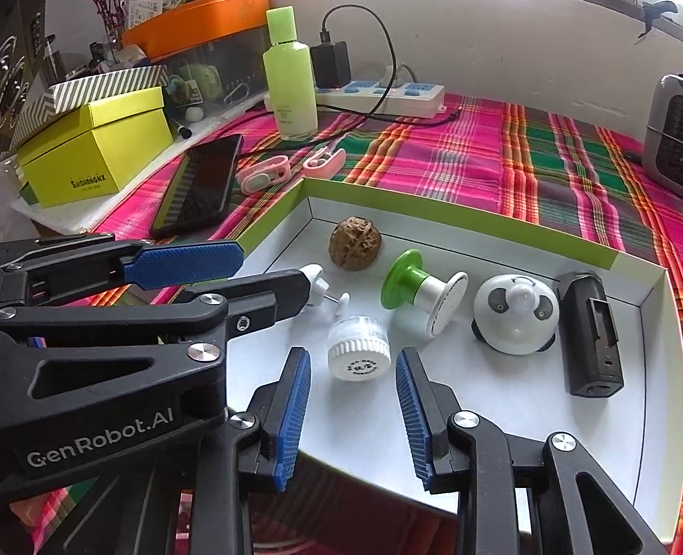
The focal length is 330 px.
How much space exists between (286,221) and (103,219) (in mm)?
260

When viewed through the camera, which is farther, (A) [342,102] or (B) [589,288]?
(A) [342,102]

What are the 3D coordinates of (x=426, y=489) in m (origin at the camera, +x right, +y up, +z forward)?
(0.020, -0.051, 0.066)

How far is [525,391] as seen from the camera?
0.13 m

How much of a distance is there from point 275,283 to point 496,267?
13.2 cm

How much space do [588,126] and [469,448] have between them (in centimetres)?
48.2

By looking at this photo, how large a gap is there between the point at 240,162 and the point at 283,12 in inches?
6.64

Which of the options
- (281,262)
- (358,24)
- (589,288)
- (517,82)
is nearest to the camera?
(589,288)

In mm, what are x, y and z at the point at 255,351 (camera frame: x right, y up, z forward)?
(-45, -39, 165)

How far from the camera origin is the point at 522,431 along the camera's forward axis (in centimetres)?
11.7

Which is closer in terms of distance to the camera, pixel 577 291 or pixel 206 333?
pixel 206 333

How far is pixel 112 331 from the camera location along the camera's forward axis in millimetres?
64

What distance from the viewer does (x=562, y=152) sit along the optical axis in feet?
0.91

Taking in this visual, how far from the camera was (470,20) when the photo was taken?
374 mm

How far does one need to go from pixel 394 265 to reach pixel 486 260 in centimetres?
7.0

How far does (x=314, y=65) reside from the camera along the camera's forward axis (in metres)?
0.38

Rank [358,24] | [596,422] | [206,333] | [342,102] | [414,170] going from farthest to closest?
[358,24] → [342,102] → [414,170] → [596,422] → [206,333]

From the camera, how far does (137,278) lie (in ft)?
0.38

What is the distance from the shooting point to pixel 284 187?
0.27m

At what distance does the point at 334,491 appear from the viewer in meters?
0.12

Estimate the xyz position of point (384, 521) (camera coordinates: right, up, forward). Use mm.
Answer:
(16, -97, 103)

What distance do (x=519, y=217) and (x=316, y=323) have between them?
16.1cm

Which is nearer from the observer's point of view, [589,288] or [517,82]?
[589,288]
